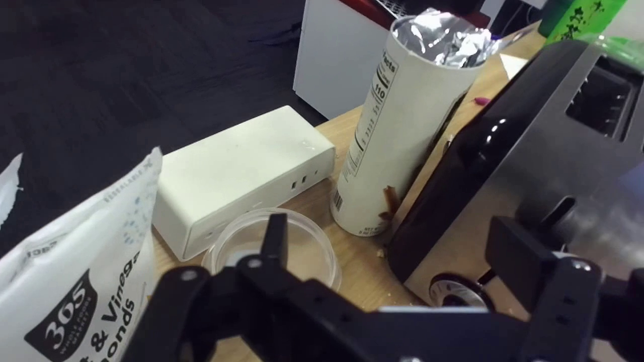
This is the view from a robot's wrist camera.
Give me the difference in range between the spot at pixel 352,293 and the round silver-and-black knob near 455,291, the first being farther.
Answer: about 4.8 centimetres
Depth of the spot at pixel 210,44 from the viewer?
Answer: about 203.0 centimetres
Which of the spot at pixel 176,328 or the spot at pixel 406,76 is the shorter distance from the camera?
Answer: the spot at pixel 176,328
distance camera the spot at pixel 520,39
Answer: about 75.2 centimetres
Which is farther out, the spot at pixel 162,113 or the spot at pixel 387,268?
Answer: the spot at pixel 162,113
